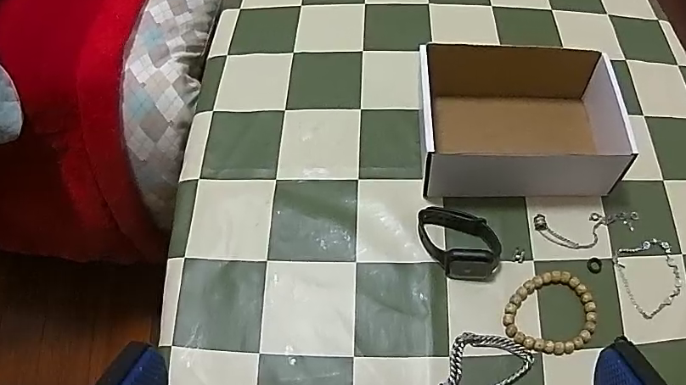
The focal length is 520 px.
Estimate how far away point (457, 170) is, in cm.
41.4
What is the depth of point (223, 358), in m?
0.384
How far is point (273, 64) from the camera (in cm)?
53.1
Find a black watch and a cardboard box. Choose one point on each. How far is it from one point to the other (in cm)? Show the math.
Black watch: pixel (460, 262), depth ≈ 39.5 cm
Cardboard box: pixel (512, 120), depth ≈ 48.8 cm
Offset in the image plane ≈ 14.0 cm
Depth offset = 48.8 - 39.5 = 9.3 cm
Total distance = √(offset in the image plane² + depth offset²) = √(14.0² + 9.3²) = 16.8 cm
